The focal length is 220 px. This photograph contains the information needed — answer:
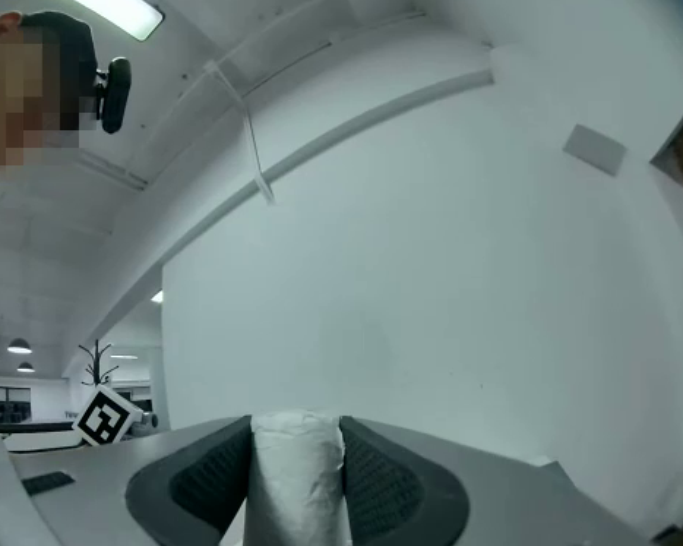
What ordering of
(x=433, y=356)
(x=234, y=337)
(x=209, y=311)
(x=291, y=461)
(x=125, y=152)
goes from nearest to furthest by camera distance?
(x=291, y=461), (x=433, y=356), (x=234, y=337), (x=209, y=311), (x=125, y=152)

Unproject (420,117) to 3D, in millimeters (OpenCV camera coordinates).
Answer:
(372, -698, 919)

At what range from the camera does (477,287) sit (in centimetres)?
65.0

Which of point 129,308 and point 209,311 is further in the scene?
point 129,308

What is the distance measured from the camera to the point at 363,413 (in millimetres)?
634

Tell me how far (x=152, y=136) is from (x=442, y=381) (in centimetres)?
279.0

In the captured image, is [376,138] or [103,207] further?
[103,207]

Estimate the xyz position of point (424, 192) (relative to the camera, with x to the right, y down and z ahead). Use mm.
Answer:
(308, -296, 806)

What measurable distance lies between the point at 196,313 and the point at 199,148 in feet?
4.754

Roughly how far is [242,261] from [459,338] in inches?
38.09

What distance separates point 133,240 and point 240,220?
1614 mm

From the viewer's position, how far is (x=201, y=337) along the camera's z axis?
3.217 ft

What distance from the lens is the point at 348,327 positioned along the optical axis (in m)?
0.747

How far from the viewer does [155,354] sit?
11.647 feet

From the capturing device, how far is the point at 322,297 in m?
0.813

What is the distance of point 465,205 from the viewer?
29.16 inches

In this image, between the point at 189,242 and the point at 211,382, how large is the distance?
36.99 inches

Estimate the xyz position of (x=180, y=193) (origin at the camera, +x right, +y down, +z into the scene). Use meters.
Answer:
(-1.230, -0.678, 1.444)

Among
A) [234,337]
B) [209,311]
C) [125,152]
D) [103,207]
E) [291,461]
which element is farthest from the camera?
[103,207]

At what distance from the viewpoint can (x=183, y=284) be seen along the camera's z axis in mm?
1164

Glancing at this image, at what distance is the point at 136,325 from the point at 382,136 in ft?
17.366

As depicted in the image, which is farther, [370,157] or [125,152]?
[125,152]

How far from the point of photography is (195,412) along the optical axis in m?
0.855
